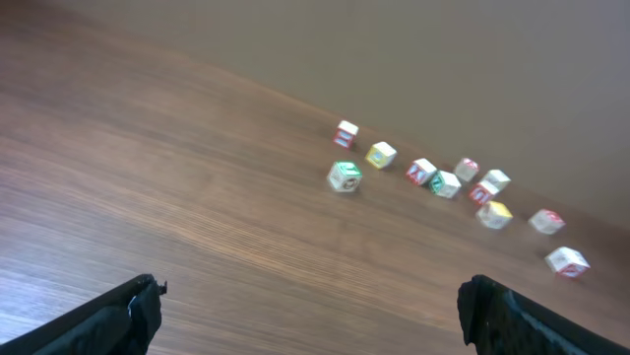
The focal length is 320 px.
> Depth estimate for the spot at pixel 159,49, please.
It's 22 in away.
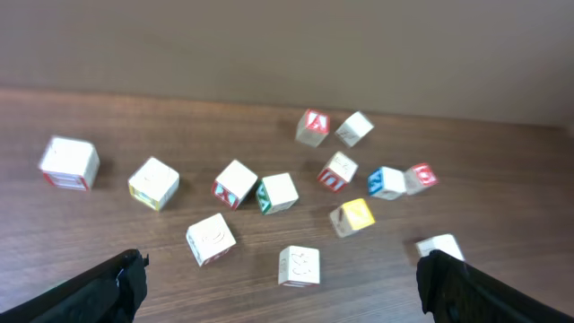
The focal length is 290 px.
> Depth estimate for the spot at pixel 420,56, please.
It's 14 in away.
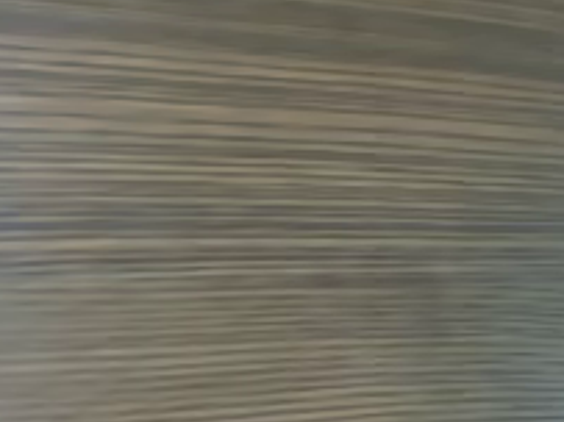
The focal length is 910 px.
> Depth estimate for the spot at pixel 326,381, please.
It's 8 in away.
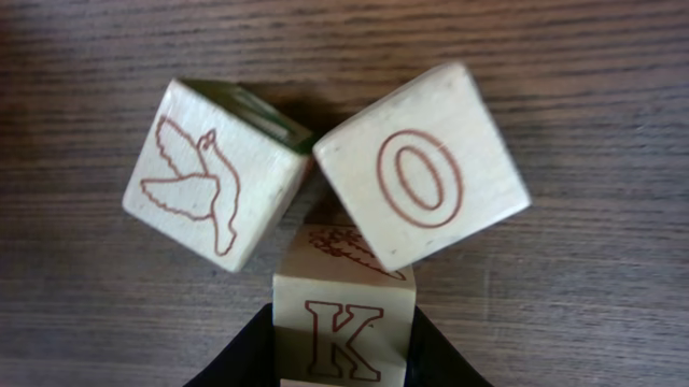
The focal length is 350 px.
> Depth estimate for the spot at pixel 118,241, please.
It's 4 in away.
